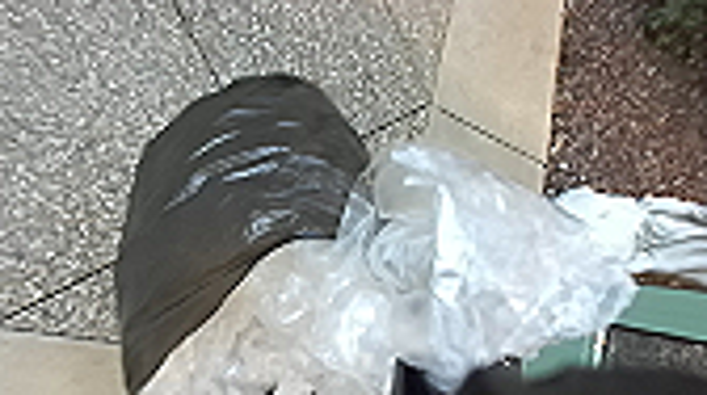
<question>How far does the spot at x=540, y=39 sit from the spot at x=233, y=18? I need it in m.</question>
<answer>about 1.153 m</answer>
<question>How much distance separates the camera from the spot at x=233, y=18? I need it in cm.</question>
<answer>about 90.5 cm</answer>
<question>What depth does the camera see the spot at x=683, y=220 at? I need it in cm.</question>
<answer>about 125.2 cm</answer>
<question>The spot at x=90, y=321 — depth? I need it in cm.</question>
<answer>about 73.0 cm</answer>
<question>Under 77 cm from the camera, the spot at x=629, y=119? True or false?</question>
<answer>false</answer>
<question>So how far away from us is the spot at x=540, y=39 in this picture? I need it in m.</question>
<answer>about 1.456 m</answer>
